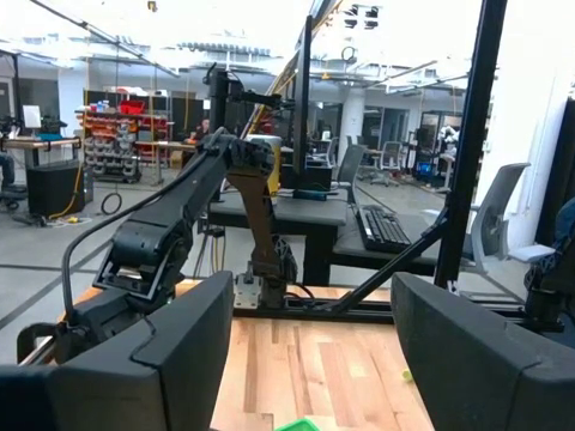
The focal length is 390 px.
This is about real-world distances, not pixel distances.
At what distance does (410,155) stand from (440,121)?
520mm

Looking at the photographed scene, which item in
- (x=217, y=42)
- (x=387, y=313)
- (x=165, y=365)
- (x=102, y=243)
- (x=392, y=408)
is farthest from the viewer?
(x=217, y=42)

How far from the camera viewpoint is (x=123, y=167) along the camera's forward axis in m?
4.26

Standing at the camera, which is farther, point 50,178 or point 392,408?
point 50,178

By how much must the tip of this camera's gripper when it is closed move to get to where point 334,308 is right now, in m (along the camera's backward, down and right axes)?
(-0.638, 0.158, 0.083)

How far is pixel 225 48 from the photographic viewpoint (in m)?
4.39

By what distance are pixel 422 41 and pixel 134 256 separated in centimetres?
480.9

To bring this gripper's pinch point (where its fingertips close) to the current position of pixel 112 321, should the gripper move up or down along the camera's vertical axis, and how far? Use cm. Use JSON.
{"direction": "down", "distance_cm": 7.2}

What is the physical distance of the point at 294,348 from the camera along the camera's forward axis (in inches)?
24.96

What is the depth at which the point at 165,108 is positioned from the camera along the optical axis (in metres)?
4.39

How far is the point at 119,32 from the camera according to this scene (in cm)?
427.8

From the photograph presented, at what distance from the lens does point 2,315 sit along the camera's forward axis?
2.09 meters

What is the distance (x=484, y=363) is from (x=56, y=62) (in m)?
5.38

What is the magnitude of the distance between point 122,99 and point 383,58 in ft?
9.90

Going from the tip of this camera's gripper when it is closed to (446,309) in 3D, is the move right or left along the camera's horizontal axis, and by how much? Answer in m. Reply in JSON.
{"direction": "right", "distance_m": 0.026}

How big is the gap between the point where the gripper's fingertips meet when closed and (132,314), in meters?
0.29

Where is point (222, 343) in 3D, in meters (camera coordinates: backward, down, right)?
(-0.093, 0.031, -0.016)

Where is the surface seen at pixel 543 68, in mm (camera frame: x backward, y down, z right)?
(-3082, -1152, 2006)

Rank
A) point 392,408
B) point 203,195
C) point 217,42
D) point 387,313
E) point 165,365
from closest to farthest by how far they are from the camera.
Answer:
point 165,365 → point 203,195 → point 392,408 → point 387,313 → point 217,42

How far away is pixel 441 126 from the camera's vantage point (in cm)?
476.4

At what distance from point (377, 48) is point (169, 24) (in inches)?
92.65

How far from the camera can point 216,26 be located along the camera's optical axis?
428.7 centimetres

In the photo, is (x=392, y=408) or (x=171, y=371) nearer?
(x=171, y=371)

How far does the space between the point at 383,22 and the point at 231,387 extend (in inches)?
181.47

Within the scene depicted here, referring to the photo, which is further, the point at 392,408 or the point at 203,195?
the point at 392,408

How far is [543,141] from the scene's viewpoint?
3135mm

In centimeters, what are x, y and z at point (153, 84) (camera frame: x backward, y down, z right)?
(-439.1, -149.6, -152.7)
